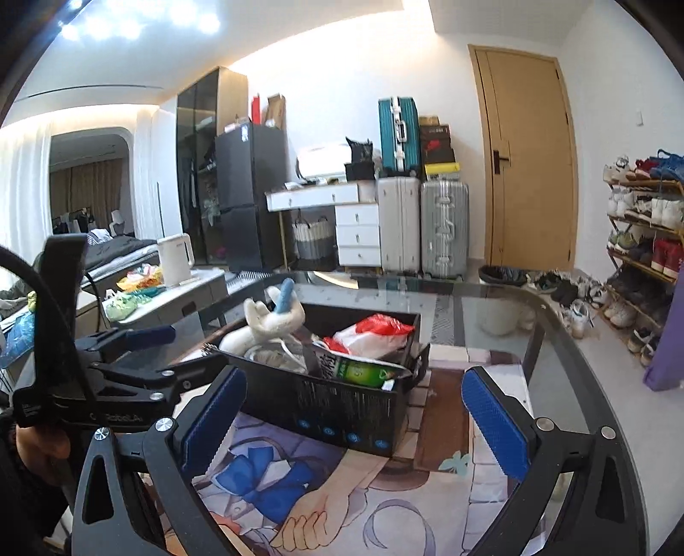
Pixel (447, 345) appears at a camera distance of 34.0 cm.
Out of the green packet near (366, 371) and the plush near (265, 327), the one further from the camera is the plush.
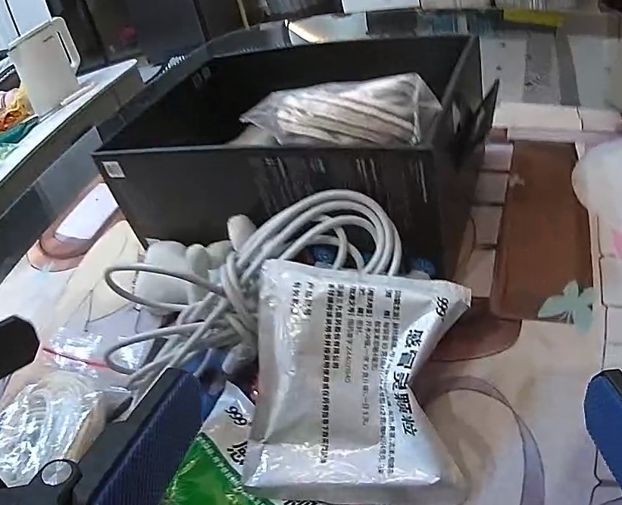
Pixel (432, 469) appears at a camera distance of 12.6 cm.
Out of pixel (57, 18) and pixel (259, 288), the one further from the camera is pixel (57, 18).
